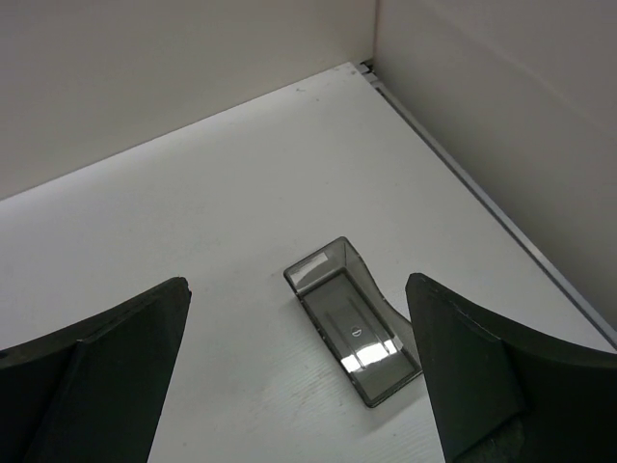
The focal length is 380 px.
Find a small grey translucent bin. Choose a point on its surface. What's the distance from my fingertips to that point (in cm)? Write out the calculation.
Where the fingertips would meet: at (297, 283), depth ≈ 14.9 cm
Small grey translucent bin: at (364, 333), depth ≈ 42.4 cm
Ahead = object depth - fingertip depth = 42.4 - 14.9 = 27.5 cm
Right of the fingertips ≈ 6.6 cm
Down from the fingertips ≈ 9.1 cm
Distance = sqrt(ahead^2 + right^2 + down^2) = sqrt(27.5^2 + 6.6^2 + 9.1^2) = 29.7 cm
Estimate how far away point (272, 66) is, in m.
0.612
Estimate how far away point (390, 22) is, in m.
0.606
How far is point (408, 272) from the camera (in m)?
0.458
